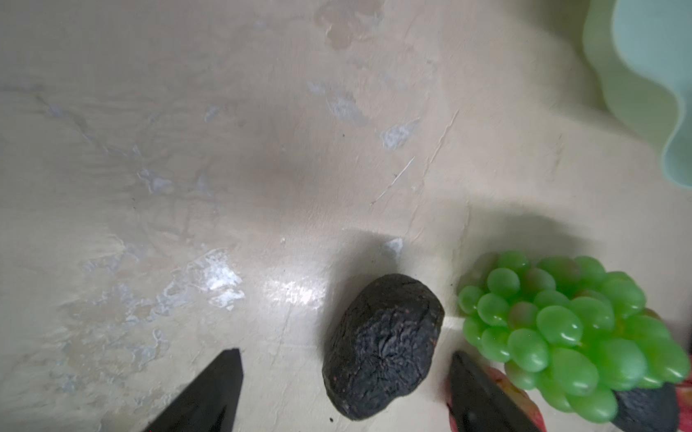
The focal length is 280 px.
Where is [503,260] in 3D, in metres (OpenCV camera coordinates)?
(0.108, 0.028, 0.192)

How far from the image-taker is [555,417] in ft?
0.79

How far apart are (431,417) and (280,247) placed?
0.17 m

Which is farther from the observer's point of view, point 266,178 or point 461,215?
point 461,215

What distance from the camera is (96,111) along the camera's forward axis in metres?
0.14

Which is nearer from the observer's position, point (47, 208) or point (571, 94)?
point (47, 208)

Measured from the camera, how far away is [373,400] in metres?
0.15

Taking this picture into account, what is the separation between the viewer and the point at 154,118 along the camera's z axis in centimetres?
14.7

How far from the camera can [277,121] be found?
15.9 centimetres

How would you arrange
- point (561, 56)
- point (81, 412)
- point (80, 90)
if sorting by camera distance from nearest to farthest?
1. point (80, 90)
2. point (81, 412)
3. point (561, 56)

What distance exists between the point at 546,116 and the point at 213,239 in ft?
0.76

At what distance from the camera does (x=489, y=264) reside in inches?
7.97

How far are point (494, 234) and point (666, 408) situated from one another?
0.15 m

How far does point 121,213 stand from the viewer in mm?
151

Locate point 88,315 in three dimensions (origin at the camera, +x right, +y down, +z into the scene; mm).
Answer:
(-147, 53, 157)

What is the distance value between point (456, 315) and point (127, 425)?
225mm

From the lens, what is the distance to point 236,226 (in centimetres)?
16.4

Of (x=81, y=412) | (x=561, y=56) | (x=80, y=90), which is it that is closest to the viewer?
(x=80, y=90)

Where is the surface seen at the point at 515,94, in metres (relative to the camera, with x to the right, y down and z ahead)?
(0.114, -0.076, 0.185)

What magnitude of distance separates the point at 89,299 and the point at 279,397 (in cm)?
12.7

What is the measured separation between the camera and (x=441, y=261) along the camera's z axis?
0.20 metres

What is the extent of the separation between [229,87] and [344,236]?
10.5cm

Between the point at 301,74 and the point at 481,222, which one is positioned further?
the point at 481,222
